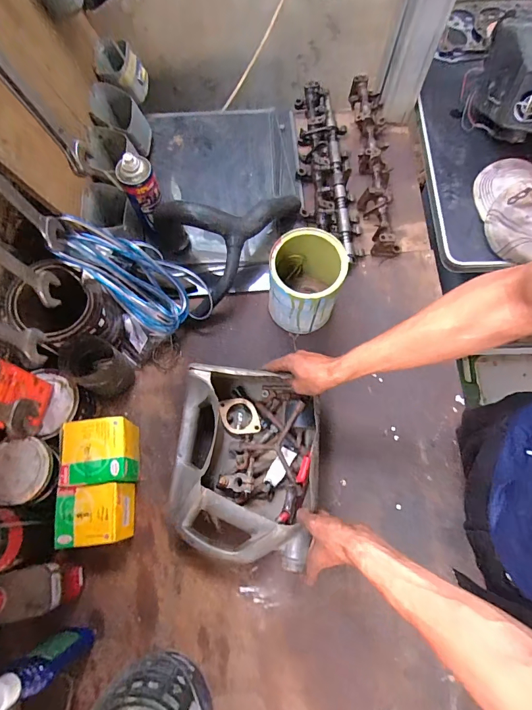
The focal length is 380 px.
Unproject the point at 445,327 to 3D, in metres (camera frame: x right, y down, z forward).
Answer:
(0.210, -0.032, 0.445)

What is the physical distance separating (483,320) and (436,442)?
13.46 inches

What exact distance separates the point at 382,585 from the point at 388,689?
286 millimetres

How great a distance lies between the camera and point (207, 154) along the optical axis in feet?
2.835

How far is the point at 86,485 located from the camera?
0.581 meters

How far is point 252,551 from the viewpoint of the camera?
57.2cm

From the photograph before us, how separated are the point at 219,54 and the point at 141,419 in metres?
1.063

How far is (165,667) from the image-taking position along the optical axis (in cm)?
54.0

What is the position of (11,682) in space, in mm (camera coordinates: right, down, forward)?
(-296, 381, 442)

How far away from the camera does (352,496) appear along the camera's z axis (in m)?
0.668

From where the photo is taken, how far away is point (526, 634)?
0.335 meters

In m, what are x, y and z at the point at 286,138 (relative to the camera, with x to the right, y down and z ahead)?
(0.050, -0.522, 0.917)

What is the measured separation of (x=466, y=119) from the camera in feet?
2.823

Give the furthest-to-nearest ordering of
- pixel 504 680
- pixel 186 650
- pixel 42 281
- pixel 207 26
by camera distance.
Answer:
1. pixel 207 26
2. pixel 186 650
3. pixel 42 281
4. pixel 504 680

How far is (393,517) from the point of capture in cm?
65.4

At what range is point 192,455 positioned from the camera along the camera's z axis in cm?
64.7

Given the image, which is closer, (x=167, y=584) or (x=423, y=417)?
(x=167, y=584)

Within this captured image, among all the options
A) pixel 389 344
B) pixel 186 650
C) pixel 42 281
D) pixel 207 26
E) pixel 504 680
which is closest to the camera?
pixel 504 680

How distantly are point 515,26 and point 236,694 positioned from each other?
1.258 metres

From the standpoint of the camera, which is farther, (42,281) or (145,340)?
(145,340)

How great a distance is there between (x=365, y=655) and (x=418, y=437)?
35.5cm

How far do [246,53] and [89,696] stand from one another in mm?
1499

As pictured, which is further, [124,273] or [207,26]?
[207,26]
